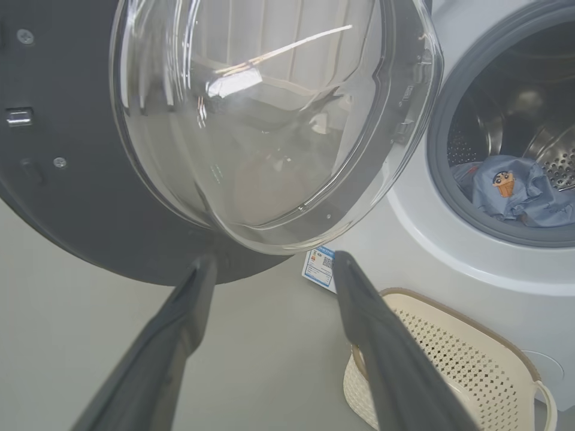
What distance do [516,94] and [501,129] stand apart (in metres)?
0.073

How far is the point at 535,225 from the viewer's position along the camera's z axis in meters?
0.441

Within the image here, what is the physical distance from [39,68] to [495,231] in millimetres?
553

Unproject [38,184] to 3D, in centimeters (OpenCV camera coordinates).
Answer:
(-15.6, -1.9, 17.5)

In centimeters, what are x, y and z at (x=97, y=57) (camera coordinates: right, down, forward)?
(-11.1, -9.3, 16.2)

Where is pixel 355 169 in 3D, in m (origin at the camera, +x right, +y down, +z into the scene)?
(0.080, -0.054, 0.343)

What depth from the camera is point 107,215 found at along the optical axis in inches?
8.10

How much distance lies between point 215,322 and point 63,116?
0.468 meters

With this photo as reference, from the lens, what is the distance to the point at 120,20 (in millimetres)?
158

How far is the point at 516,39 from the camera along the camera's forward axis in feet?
1.105

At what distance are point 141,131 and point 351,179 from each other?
23.2 cm

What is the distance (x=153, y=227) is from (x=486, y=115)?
0.719 m

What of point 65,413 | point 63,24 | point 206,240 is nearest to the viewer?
point 63,24

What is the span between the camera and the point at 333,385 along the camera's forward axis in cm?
50.1

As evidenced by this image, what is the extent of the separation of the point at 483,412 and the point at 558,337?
7.09 inches

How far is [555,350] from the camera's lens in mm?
461

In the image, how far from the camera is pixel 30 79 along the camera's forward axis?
0.496ft

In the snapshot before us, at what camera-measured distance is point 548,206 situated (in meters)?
0.431

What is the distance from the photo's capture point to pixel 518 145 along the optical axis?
623 millimetres

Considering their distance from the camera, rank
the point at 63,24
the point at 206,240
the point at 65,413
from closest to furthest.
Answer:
the point at 63,24 → the point at 206,240 → the point at 65,413

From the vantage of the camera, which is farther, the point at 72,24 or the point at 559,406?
the point at 559,406

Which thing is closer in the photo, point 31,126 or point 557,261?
point 31,126

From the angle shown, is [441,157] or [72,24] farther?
[441,157]
